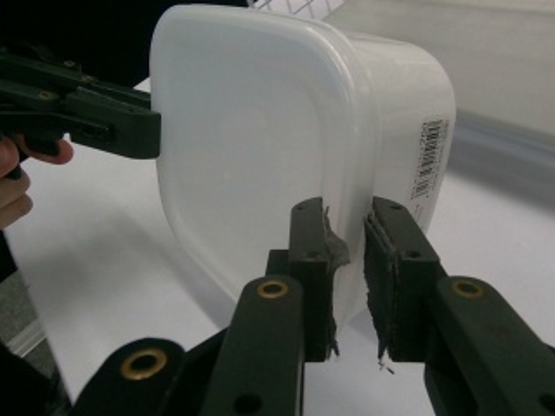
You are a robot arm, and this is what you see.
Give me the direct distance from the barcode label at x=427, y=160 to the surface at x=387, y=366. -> 11.0 centimeters
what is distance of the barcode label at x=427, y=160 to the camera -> 12.5 centimeters
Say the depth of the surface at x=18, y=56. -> 20.5 centimeters
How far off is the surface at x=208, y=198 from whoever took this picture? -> 17.2 centimeters
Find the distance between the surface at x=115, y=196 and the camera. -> 35.2 centimeters
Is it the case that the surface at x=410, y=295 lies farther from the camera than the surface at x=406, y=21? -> No
